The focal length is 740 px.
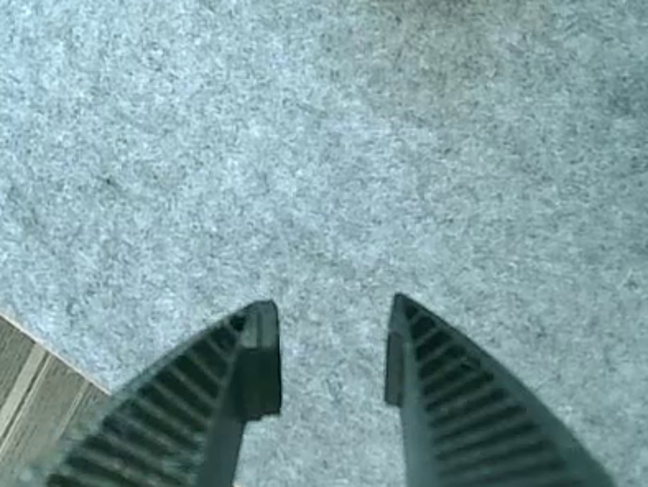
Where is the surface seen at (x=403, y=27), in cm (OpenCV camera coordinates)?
(2.9, -7.7, 26.2)

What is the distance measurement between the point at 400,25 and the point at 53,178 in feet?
0.507

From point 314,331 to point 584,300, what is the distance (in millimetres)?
98

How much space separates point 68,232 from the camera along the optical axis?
1.007 feet

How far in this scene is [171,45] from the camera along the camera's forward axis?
0.285 meters

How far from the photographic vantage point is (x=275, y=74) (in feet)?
0.906

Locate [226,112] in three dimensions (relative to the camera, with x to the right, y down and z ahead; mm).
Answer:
(-38, -50, 283)

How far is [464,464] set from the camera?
93mm

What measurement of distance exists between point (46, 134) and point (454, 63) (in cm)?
16.7

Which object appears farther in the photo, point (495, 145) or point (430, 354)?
point (495, 145)

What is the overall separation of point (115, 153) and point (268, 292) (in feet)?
0.274

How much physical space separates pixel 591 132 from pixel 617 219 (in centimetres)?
3.1

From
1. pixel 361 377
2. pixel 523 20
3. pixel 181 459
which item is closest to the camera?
pixel 181 459

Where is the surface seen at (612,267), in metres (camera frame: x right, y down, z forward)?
(0.098, 0.008, 0.256)

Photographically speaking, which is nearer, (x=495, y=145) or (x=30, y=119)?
(x=495, y=145)

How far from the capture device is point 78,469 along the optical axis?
92mm

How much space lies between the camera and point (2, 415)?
1096 mm

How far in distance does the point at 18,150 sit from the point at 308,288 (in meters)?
0.135

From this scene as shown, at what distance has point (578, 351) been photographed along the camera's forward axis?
0.263 metres

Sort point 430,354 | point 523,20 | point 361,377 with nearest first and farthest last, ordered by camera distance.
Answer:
point 430,354 < point 523,20 < point 361,377

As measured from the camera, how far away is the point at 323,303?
284 millimetres

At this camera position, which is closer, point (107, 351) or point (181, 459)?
point (181, 459)

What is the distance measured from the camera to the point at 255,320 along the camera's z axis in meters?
0.128
